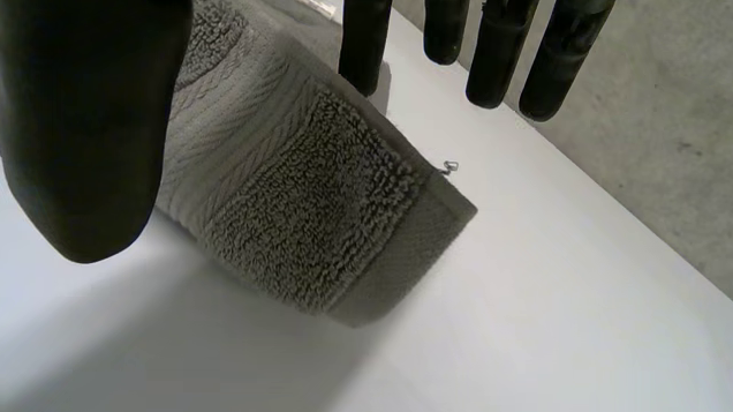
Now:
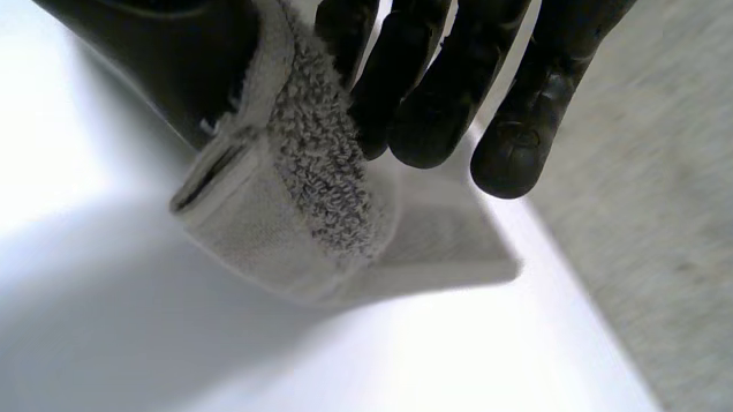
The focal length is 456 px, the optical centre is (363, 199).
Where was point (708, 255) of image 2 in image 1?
[700, 130]
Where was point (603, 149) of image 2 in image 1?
[591, 68]
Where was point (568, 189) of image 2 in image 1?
[570, 110]
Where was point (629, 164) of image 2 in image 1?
[616, 74]
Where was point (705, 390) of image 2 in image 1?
[727, 243]
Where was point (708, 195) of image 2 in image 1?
[687, 81]
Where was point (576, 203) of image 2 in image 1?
[580, 120]
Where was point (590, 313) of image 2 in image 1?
[616, 207]
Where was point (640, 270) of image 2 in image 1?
[648, 160]
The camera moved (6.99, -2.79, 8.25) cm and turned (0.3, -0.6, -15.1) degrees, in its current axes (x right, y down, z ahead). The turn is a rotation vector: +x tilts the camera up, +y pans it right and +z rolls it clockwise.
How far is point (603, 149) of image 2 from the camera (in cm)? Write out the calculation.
Same point in image 1: (591, 68)
Lens distortion: small
With the camera's turn undone = (591, 68) rotated by (-0.3, 0.6, 15.1) degrees = (623, 135)
Shift in x = 623 - 603 = 20 px
Pixels from centre = 623 - 363 = 260 px
Depth = (focal length * move right - pixels from centre * move ahead) / shift = (456 * 6.99 - 260 * 8.25) / 20 = (3187.44 - 2145) / 20 = 1042.44 / 20 = 52.1 cm
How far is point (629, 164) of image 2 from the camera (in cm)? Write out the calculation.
Same point in image 1: (616, 74)
Lens distortion: small
With the camera's turn undone = (616, 74) rotated by (-0.3, 0.6, 15.1) degrees = (646, 147)
Shift in x = 646 - 629 = 17 px
Pixels from centre = 646 - 363 = 283 px
Depth = (focal length * move right - pixels from centre * move ahead) / shift = (456 * 6.99 - 283 * 8.25) / 17 = (3187.44 - 2334.75) / 17 = 852.69 / 17 = 50.2 cm
